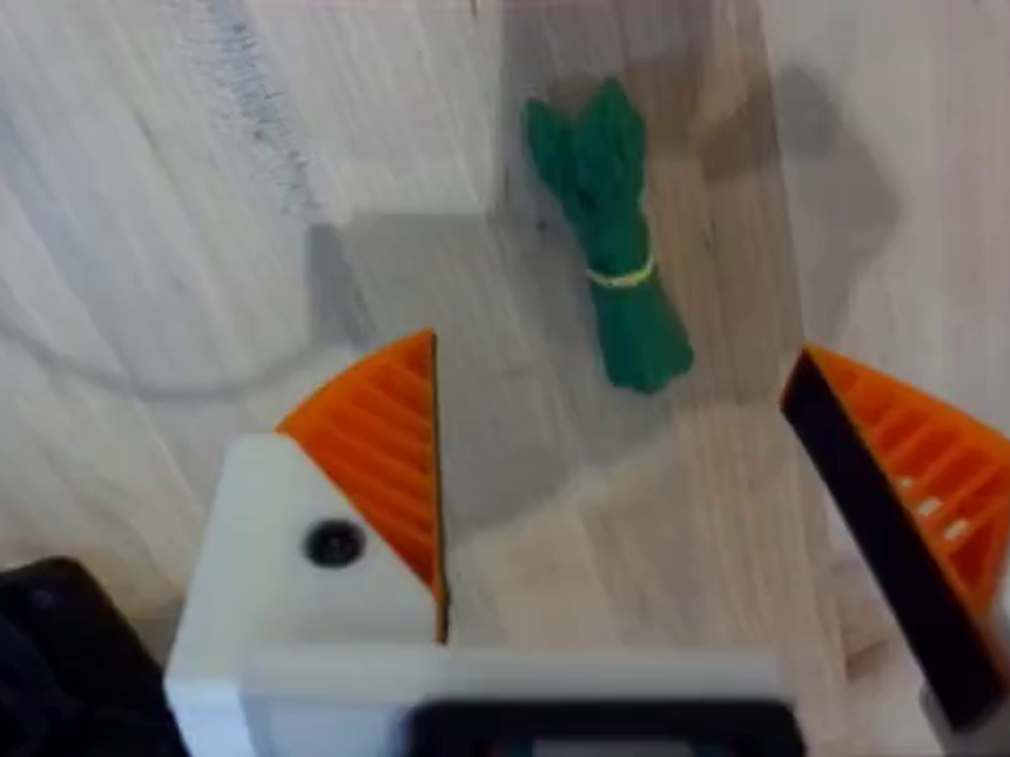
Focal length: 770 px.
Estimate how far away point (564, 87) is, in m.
0.236
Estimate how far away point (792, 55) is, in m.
0.233
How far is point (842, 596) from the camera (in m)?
0.303
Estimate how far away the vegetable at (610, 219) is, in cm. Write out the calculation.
Physical size ≈ 9.5 cm
Edges: (578, 110), (660, 388)
Size in pixels = √((660 - 578)² + (388 - 110)²) = 290 px
Depth = focal length × physical size / size in pixels = 770 × 9.5 / 290 = 25.2 cm
